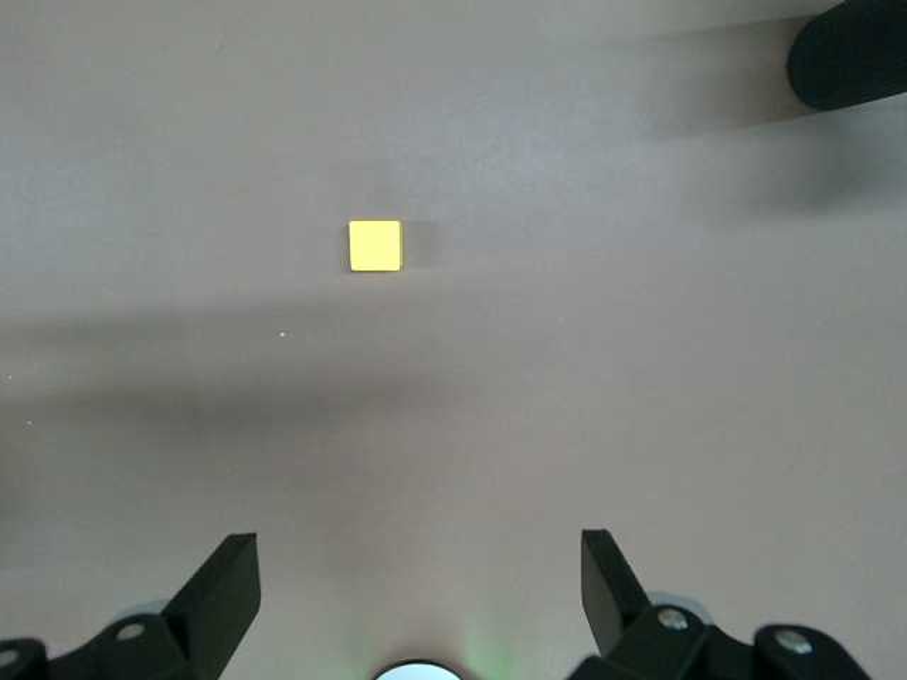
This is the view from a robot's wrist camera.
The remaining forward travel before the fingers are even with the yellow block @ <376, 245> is 393 millimetres.
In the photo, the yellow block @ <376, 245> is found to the left of the gripper.
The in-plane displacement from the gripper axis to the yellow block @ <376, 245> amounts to 65 millimetres left and 110 millimetres up.
